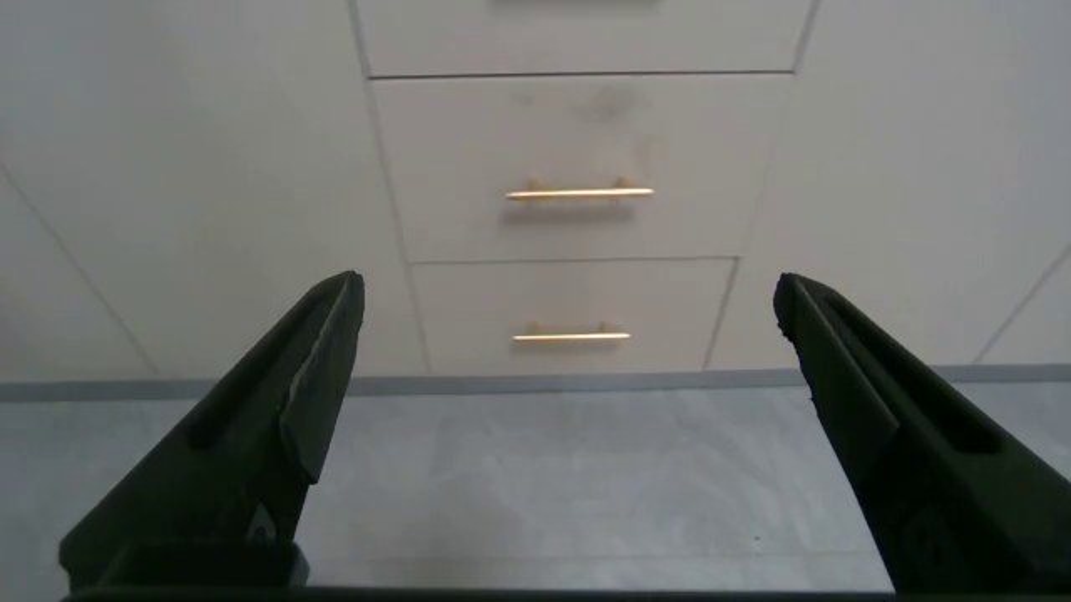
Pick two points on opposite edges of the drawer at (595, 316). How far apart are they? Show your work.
True span ≈ 40.3 cm
Endpoints: (423, 320), (714, 314)
Span in pixels = √((714 - 423)² + (320 - 314)²) = 291 px
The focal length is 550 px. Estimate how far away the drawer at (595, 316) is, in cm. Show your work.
Depth = focal length × true span / span in pixels = 550 × 40.3 / 291 = 76.2 cm
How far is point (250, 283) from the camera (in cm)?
69.8
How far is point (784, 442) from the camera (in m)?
0.80
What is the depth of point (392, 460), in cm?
77.6
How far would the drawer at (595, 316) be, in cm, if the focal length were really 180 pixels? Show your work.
Depth = focal length × true span / span in pixels = 180 × 40.3 / 291 = 24.9 cm
